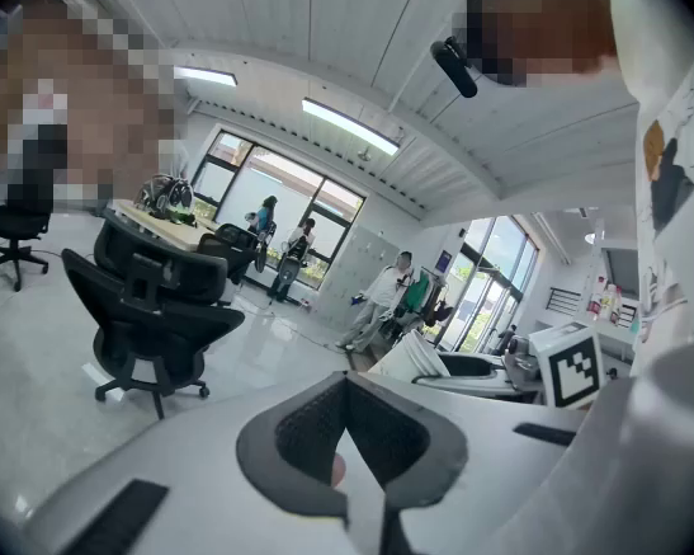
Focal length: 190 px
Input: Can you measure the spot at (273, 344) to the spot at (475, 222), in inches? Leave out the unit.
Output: 208.0
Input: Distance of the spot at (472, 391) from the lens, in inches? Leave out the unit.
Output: 5.3
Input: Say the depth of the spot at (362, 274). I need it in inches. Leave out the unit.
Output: 135.6
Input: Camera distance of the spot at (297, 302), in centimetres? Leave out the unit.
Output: 363.4
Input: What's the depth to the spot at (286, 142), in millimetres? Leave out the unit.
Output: 3183
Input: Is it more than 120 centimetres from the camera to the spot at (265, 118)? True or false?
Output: true
